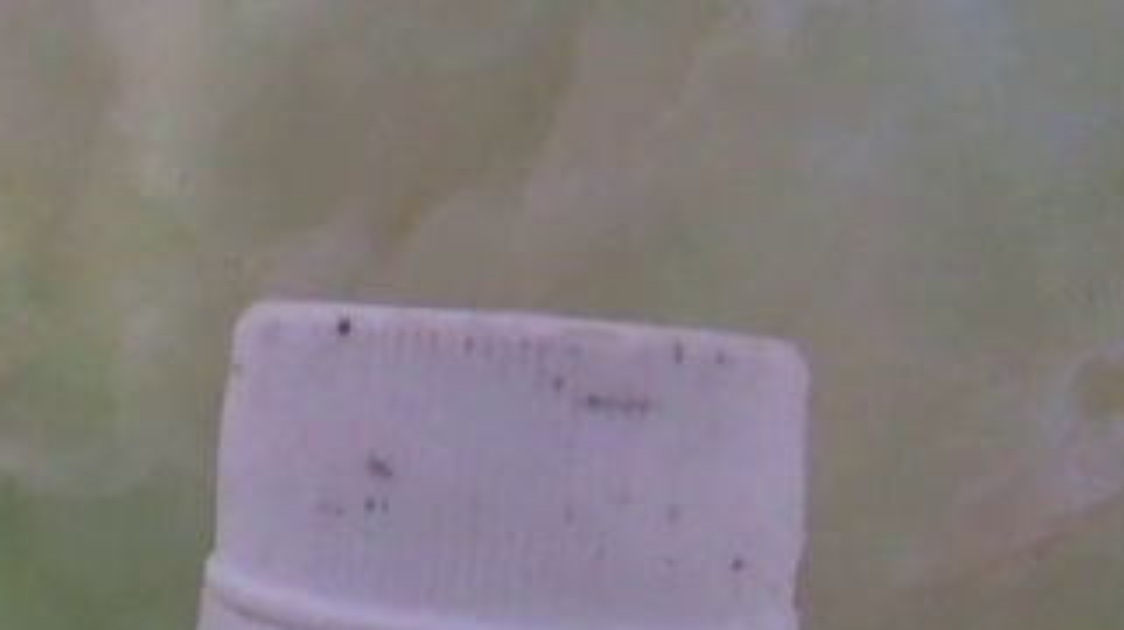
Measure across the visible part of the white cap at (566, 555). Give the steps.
Actual size ≈ 3.4 cm
Edge pixels: (217, 531), (797, 572)
Size in pixels = √((797 − 217)² + (572 − 531)²) = 581 px
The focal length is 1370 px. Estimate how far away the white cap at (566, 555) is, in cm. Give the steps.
Distance = focal length × actual size / size in pixels = 1370 × 3.4 / 581 = 8.0 cm
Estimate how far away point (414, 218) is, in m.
0.106
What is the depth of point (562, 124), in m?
0.101
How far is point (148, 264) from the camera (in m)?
0.116
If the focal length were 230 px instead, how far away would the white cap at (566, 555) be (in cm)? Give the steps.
Distance = focal length × actual size / size in pixels = 230 × 3.4 / 581 = 1.3 cm
